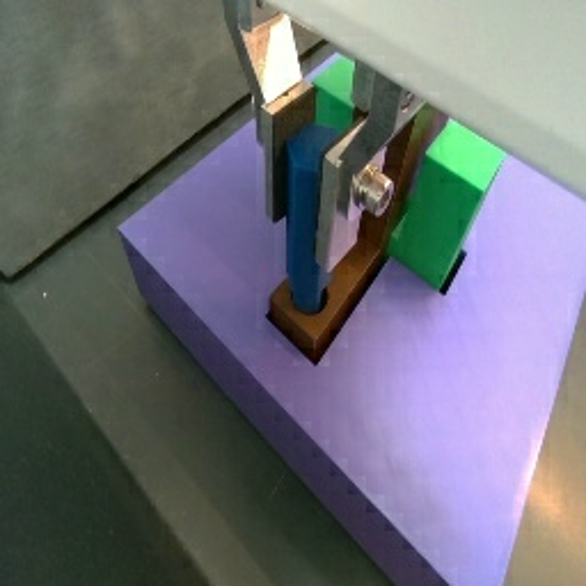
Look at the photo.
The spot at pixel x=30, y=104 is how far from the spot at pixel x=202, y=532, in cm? Roughly 25.5 cm.
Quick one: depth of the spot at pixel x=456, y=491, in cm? Its depth is about 15.2 cm.
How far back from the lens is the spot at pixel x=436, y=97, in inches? I'd say 2.6 in.
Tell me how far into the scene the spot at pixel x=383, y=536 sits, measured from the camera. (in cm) The depth is 15.9 cm.
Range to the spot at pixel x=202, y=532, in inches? The depth is 7.5 in.
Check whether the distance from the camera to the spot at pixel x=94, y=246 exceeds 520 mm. No
